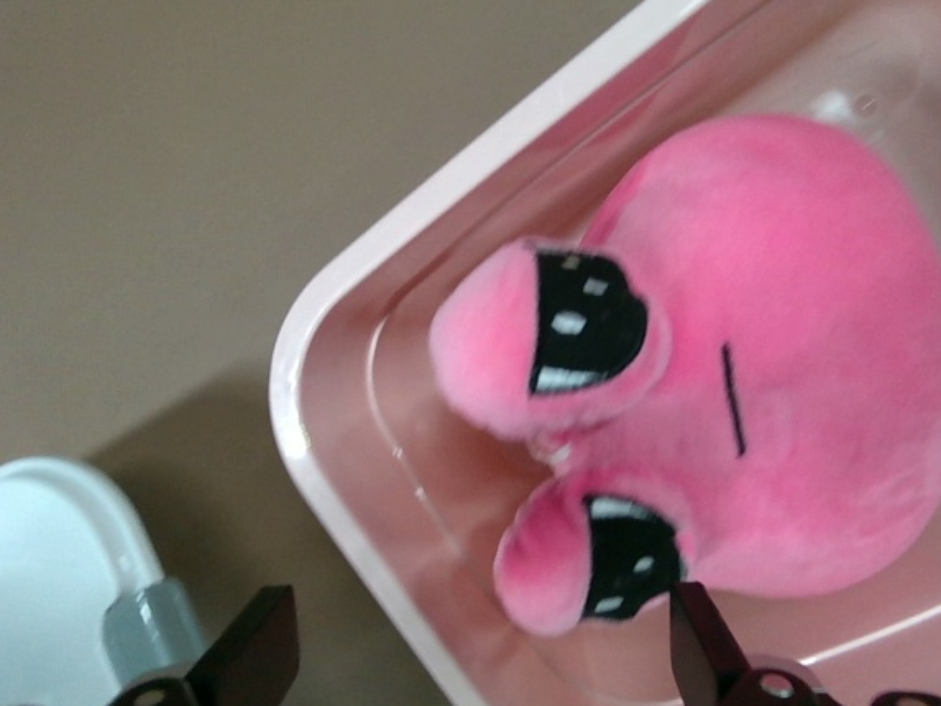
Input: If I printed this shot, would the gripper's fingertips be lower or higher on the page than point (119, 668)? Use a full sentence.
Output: The gripper's fingertips are higher in the shot.
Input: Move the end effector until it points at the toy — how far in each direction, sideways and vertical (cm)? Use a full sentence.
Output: For the TCP to aim directly at the toy, the required in-plane correction is 7.1 centimeters right and 5.4 centimeters up.
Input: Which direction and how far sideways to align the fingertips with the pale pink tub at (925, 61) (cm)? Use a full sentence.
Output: Laterally, the pale pink tub lies away from the gripper tips by 19.3 centimeters right.
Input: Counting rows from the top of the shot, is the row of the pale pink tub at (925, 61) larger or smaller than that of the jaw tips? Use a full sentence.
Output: The row number is smaller for the pale pink tub at (925, 61).
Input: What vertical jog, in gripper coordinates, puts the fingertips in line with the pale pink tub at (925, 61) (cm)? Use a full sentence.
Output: The up/down move of the end effector in its own frame that lines it up with the pale pink tub at (925, 61) is 18.1 centimeters up.
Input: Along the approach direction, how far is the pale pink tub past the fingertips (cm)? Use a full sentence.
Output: To be level with the pale pink tub, the gripper must still advance 14.2 centimeters.
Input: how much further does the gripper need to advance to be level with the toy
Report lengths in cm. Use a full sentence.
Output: The fingertips would draw level with the toy after a forward move of 3.1 centimeters.
